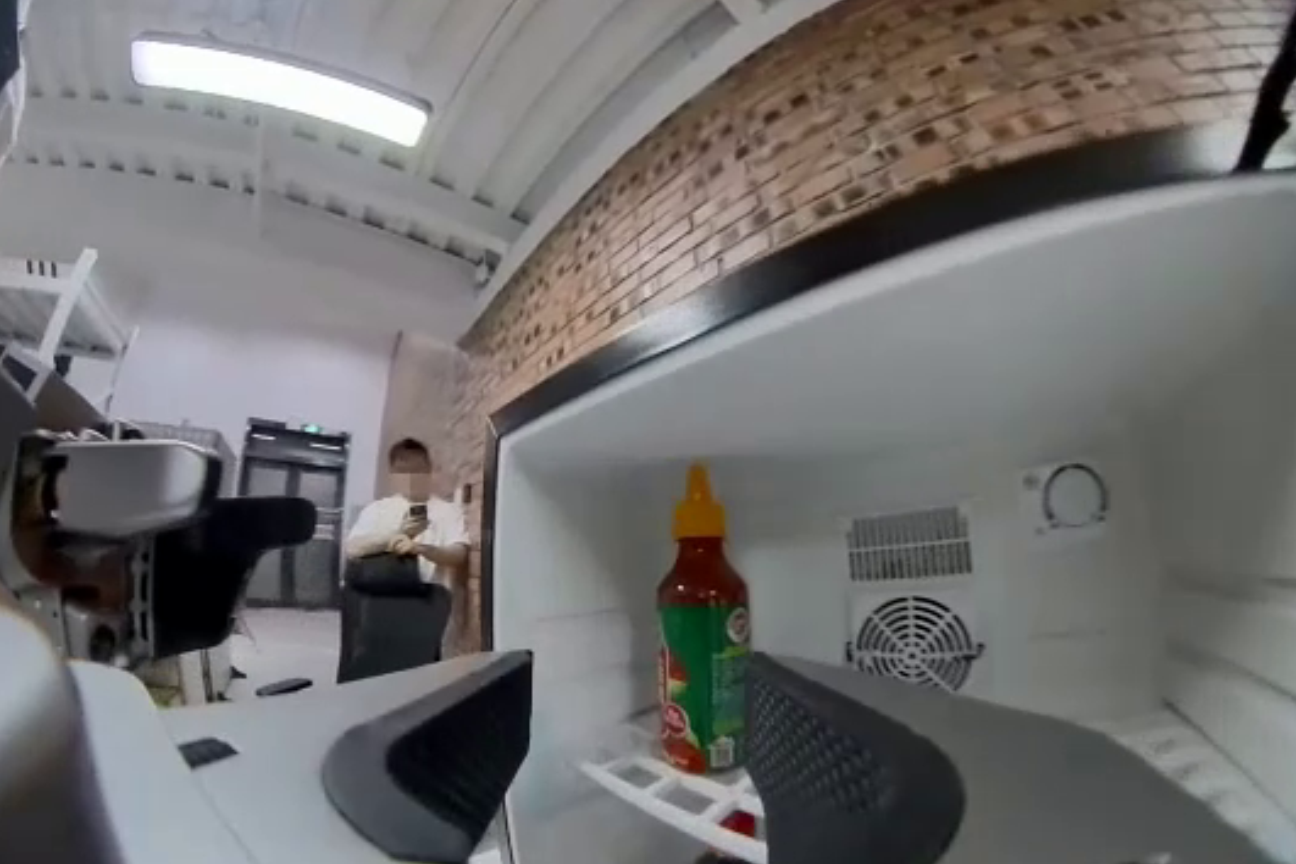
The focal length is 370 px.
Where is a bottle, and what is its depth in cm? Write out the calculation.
Position in the image: (704, 611)
Opposite edges: (660, 618), (748, 618)
Size in the image = 748 − 660 = 88 px
Physical size ≈ 4.9 cm
Depth = focal length × physical size ÷ size in the image = 370 × 4.9 ÷ 88 = 20.6 cm
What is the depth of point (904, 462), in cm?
23.6
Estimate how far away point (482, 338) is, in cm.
190.9
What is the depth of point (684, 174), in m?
0.886
